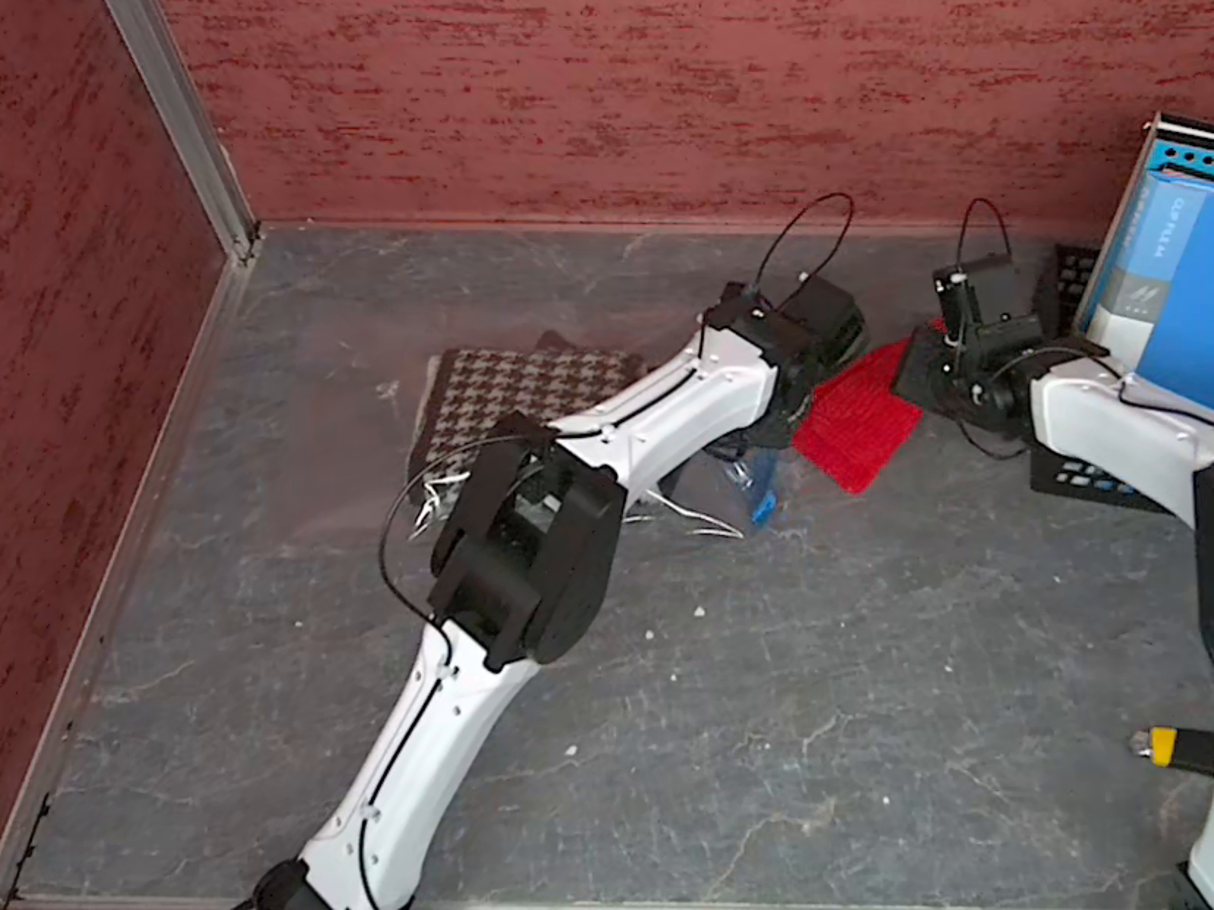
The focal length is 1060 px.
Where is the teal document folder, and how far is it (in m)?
(1176, 151), 0.876 m
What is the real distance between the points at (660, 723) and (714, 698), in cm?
5.0
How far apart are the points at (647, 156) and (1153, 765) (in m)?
0.76
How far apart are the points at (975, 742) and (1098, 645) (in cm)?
14.9
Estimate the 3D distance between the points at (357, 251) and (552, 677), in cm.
56.6
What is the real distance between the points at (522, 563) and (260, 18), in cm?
70.1
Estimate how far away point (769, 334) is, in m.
0.76
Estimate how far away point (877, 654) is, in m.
0.92
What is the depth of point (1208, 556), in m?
0.55
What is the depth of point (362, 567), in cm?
96.4
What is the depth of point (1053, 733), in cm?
87.5
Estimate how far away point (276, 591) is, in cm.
94.8
